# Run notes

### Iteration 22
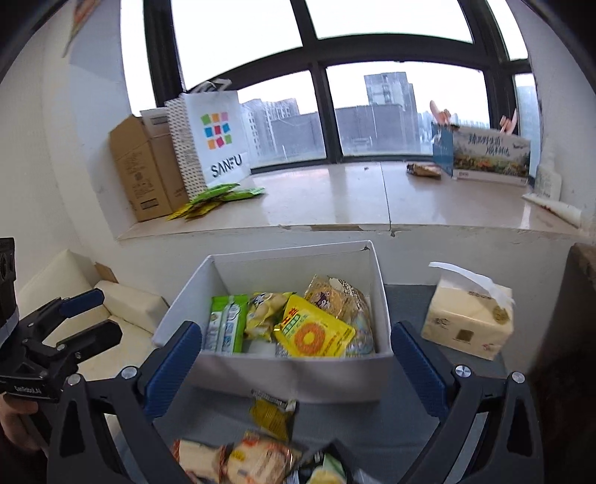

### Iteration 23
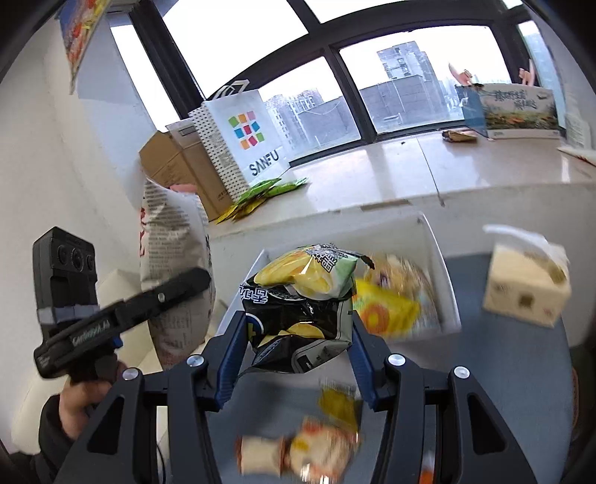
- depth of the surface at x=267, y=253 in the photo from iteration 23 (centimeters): 43
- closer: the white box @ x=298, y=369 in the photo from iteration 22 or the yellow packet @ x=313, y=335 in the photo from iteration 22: white box
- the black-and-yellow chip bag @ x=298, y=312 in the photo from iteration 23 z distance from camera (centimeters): 10
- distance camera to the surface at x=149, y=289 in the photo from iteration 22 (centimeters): 78
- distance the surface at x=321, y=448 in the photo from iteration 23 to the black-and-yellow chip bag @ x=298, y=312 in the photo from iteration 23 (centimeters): 22
